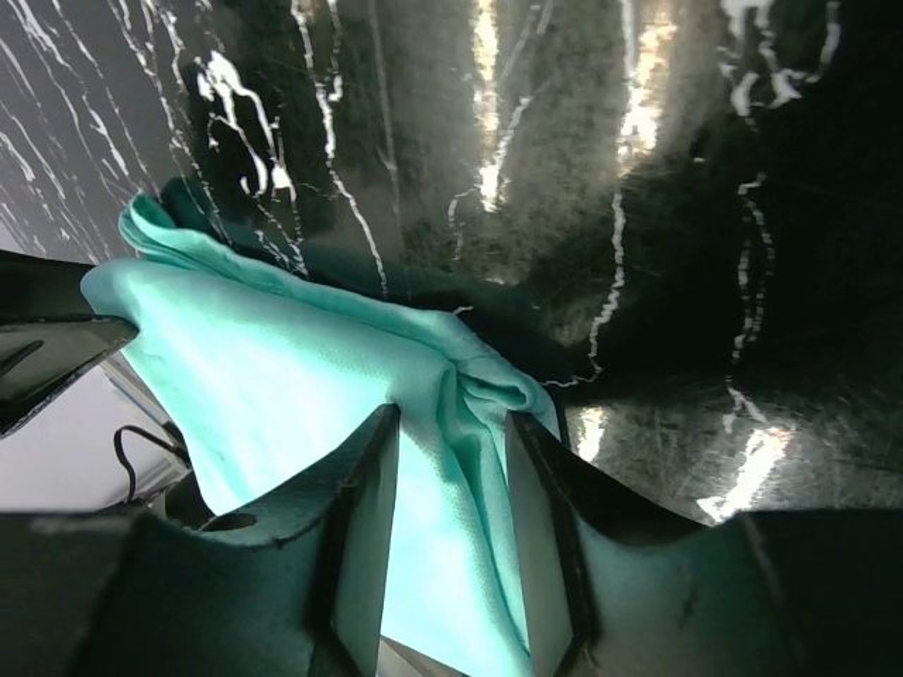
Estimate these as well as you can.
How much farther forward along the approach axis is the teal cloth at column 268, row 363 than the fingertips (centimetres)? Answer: About 3.7 centimetres.
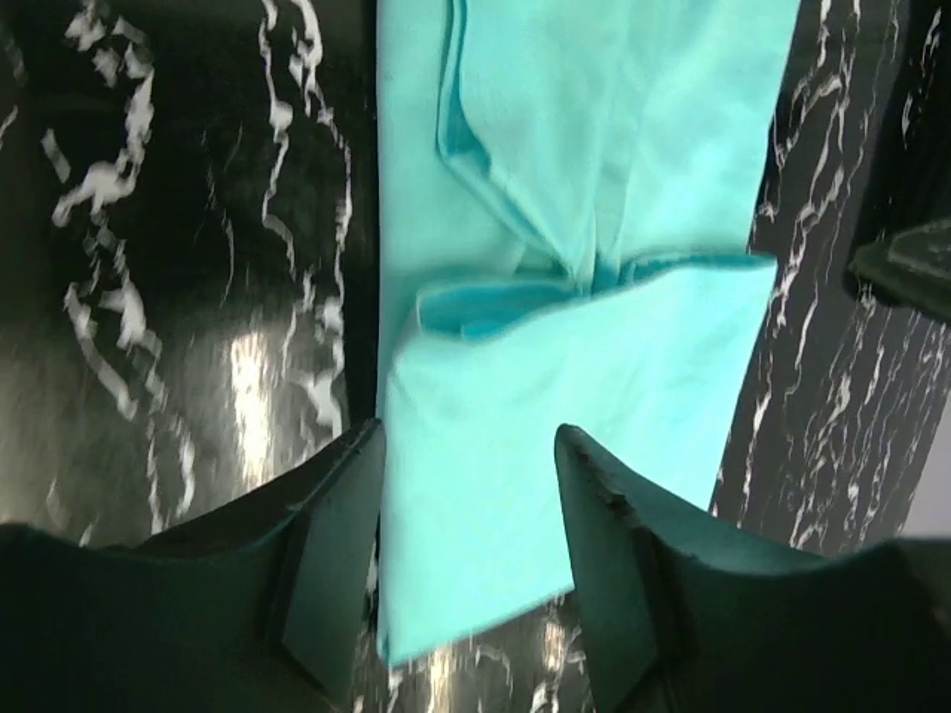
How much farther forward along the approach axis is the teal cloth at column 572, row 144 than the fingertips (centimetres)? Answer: About 13.2 centimetres.
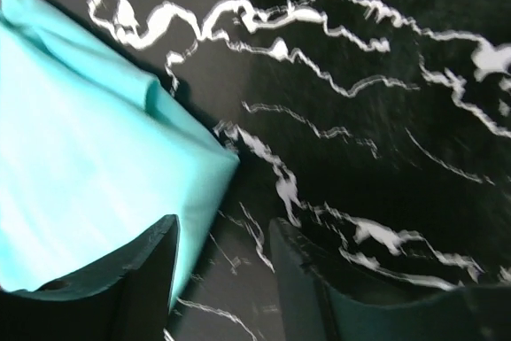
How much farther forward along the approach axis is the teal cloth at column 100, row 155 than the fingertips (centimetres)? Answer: About 4.4 centimetres.
